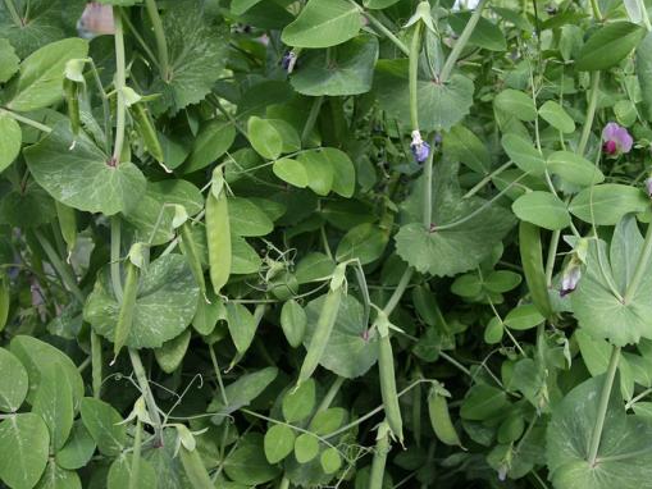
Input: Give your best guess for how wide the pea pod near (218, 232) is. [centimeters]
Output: 1.4 centimeters
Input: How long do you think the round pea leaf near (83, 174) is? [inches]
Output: 2.8 inches
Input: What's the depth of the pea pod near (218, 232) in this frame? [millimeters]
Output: 718 millimeters
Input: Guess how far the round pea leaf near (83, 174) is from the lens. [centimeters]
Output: 71.2 centimeters
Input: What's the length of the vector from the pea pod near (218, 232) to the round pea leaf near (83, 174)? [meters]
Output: 0.085 meters
